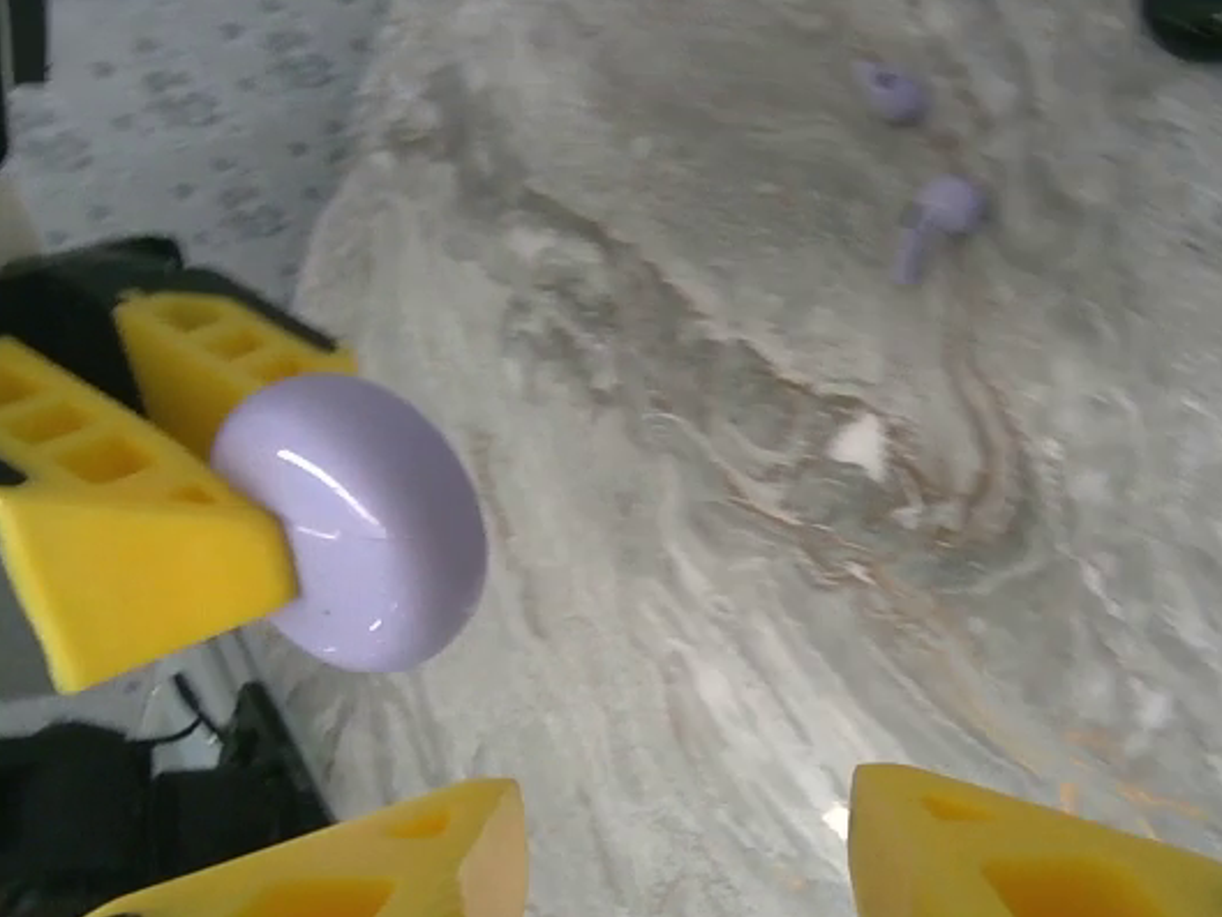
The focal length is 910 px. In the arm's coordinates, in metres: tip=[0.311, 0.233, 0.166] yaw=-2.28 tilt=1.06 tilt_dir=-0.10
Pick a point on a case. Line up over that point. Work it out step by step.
Case: pixel (361, 523)
Spot straight below the gripper: (1181, 794)
Error right in the image ≈ -0.048 m
Error up in the image ≈ 0.039 m
Image right, in the arm's axes = (cos(yaw), sin(yaw)) = (cos(-2.28), sin(-2.28)) = (-0.651, -0.759)
Image up, in the arm's axes = (-sin(yaw), cos(yaw)) = (0.759, -0.651)
Move = error right * image right + error up * image up = -0.048 * (-0.651, -0.759) + 0.039 * (0.759, -0.651) = (0.061, 0.011) m
Goal = tip + move = (0.311, 0.233) + (0.061, 0.011) = (0.372, 0.244) m
Length of the move = sqrt(0.061^2 + 0.011^2) = 0.062 m
Lined up before moving (within 0.02 m)? 0.062 >= 0.02, so no
